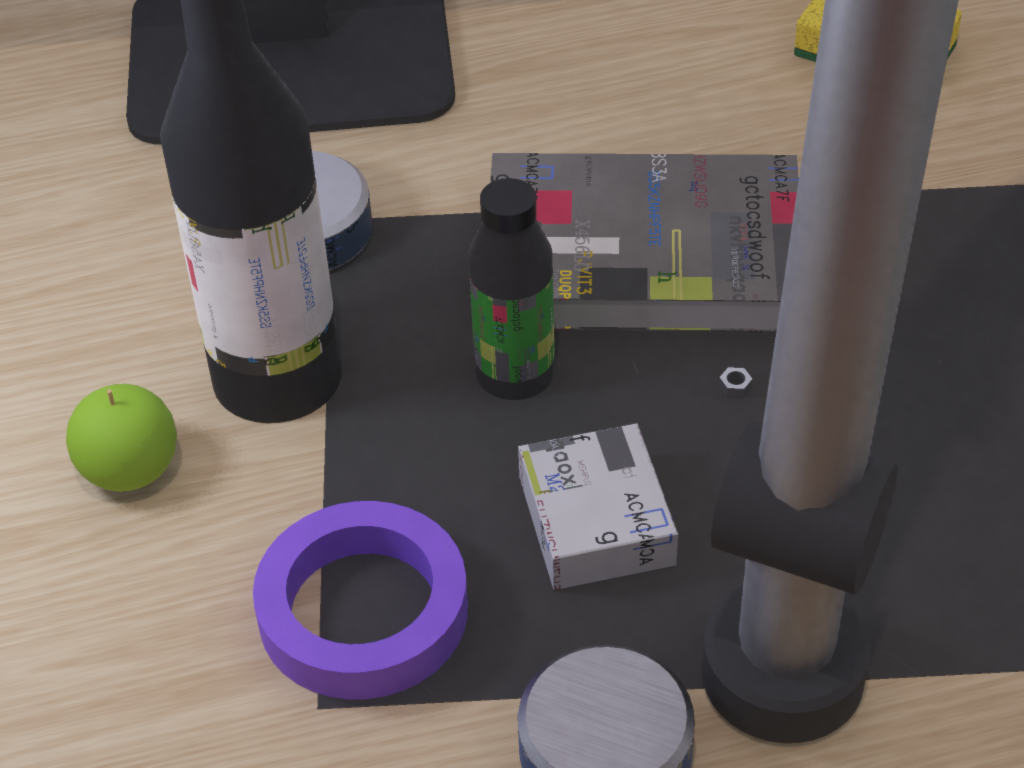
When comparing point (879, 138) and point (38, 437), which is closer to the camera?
point (879, 138)

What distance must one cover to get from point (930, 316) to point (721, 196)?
147 millimetres

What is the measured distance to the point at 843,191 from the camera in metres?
0.733

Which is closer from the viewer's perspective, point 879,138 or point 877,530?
point 879,138

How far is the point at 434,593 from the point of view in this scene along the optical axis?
0.984 metres

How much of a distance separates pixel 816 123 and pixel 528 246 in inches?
12.66

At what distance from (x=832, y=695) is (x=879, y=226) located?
0.279 meters

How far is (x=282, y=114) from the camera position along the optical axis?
967 mm

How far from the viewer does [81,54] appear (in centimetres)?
134.0

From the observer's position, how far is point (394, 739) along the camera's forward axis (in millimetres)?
954

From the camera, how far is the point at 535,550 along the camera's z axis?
1.031 meters

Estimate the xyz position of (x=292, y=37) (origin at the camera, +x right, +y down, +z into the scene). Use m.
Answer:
(-0.152, -0.239, 1.326)

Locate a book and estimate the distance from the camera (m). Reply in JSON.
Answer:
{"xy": [663, 237], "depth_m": 1.157}

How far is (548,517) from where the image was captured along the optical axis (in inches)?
39.79

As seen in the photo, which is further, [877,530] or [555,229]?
[555,229]

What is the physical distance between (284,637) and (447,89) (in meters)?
0.460

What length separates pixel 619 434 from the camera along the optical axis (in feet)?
3.440

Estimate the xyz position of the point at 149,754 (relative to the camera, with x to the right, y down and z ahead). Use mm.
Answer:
(-180, 184, 952)
